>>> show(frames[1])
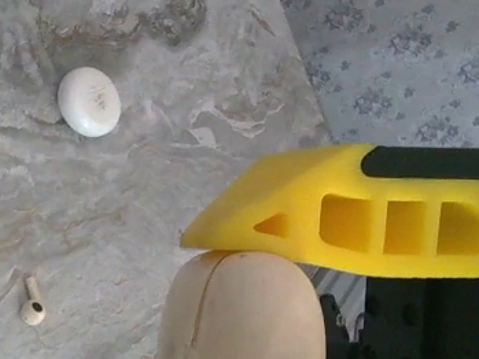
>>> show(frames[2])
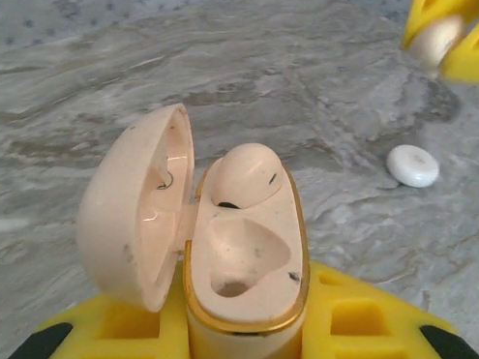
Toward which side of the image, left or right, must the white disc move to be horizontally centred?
left
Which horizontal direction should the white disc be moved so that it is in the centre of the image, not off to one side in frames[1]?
right
